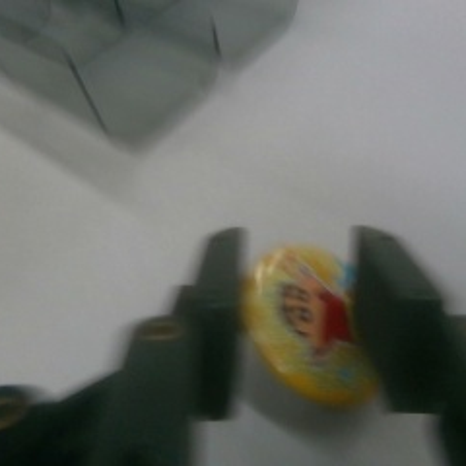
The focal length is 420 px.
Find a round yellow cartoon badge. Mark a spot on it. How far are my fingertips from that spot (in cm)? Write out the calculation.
Where the fingertips would meet: pixel (294, 265), depth ≈ 11.2 cm
Round yellow cartoon badge: pixel (299, 280), depth ≈ 9.5 cm
Ahead = object depth − fingertip depth = 9.5 − 11.2 = -1.7 cm
Right of the fingertips ≈ 0.0 cm
Down from the fingertips ≈ 0.2 cm
Total distance = √(ahead² + right² + down²) = √((-1.7)² + 0.0² + 0.2²) = 1.7 cm
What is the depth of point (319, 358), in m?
0.088
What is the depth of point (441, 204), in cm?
14.0
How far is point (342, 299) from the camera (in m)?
0.093
